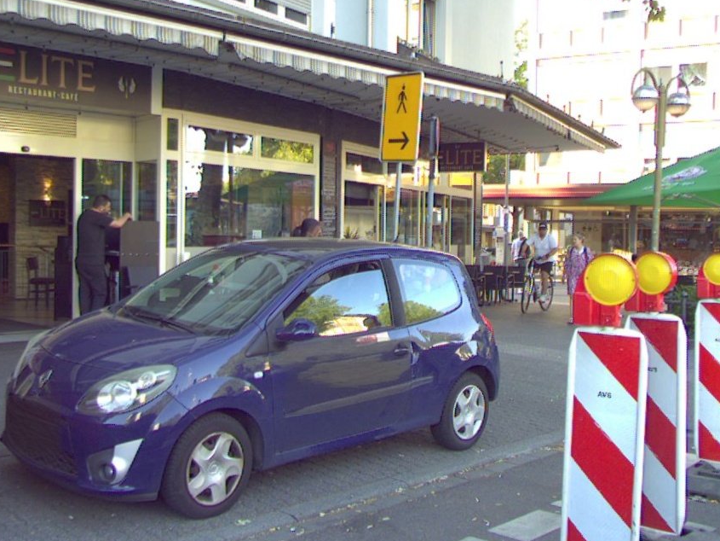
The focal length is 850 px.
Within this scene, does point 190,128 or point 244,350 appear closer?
point 244,350

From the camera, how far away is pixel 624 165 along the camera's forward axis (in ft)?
113

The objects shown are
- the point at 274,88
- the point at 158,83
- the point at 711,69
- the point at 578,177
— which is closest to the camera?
the point at 158,83

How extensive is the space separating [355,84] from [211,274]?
7.72m

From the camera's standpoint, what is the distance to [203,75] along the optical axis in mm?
11533

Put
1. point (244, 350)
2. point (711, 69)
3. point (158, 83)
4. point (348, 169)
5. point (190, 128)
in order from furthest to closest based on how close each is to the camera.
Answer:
point (711, 69) → point (348, 169) → point (190, 128) → point (158, 83) → point (244, 350)

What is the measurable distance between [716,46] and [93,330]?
108ft

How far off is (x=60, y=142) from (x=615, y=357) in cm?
759

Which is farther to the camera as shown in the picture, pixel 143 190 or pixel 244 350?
pixel 143 190

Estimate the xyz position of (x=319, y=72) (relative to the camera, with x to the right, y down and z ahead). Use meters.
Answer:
(-0.59, -2.68, 11.85)

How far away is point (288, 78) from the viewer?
11.8 metres

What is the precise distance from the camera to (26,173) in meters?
16.1

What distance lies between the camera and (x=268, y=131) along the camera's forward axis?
12.8 meters

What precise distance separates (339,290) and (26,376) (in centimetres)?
296

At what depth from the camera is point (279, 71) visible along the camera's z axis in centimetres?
1165

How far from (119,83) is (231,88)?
2.06 meters

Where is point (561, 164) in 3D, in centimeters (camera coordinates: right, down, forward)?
(817, -423, 3549)

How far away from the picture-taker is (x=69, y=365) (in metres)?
4.58

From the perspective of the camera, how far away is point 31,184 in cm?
1613

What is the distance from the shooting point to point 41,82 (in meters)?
9.72

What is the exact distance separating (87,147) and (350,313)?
6377 mm

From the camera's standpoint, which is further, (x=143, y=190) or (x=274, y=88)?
(x=274, y=88)

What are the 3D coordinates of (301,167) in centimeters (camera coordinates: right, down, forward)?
(-96, -159, 1351)
